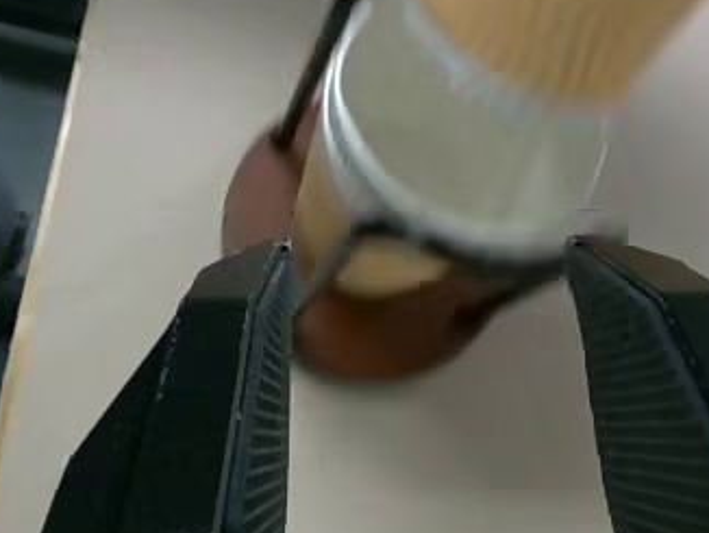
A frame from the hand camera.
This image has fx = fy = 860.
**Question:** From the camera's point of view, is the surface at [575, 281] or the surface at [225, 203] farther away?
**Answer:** the surface at [225, 203]

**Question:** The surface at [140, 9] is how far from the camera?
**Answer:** about 31.7 cm

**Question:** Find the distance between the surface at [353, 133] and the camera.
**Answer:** about 20.5 cm

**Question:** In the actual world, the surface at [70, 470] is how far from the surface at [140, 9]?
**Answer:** about 28.1 cm

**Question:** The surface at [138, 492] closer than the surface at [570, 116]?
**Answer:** yep

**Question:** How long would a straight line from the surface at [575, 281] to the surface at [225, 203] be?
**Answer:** about 21.7 cm

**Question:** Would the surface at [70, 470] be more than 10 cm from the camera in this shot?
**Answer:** nope

